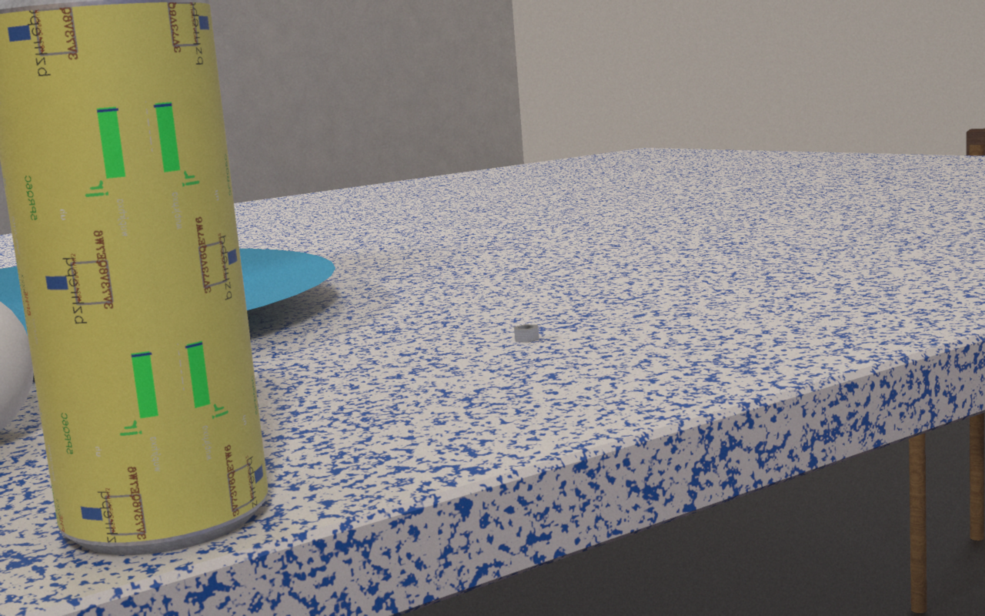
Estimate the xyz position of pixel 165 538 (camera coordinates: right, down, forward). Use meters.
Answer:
(-0.078, 0.055, 0.294)

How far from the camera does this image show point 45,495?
1.143ft

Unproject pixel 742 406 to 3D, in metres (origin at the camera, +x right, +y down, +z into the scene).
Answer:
(0.078, 0.030, 0.382)

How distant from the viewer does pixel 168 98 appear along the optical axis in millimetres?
281

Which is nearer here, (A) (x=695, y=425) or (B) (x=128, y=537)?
(B) (x=128, y=537)

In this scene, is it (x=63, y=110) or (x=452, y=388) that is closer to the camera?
(x=63, y=110)

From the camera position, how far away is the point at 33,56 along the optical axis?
27.2cm

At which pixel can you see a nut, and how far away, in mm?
(526, 333), 486 mm

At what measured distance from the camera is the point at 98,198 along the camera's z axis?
10.92 inches

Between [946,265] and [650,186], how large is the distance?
0.435 metres

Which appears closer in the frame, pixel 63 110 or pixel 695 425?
pixel 63 110

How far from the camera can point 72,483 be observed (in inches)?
11.61

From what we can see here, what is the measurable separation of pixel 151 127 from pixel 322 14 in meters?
4.561

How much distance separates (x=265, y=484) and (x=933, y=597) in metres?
2.252

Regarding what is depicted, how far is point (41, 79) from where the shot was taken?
0.273 metres

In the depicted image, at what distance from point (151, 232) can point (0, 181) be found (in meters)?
3.654

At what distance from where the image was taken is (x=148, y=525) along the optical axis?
0.293 meters

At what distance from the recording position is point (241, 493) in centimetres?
30.5
